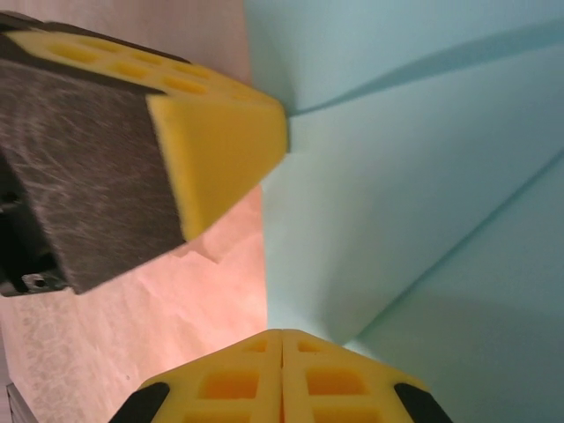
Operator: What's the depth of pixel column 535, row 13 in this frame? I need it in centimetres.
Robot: 6.3 cm
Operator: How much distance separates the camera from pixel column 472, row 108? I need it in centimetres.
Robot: 7.2 cm
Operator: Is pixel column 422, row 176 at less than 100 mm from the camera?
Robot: yes
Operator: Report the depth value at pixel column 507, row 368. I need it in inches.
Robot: 2.9 in
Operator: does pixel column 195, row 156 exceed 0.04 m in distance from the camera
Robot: yes
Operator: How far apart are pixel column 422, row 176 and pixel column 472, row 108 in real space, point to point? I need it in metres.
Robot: 0.017 m
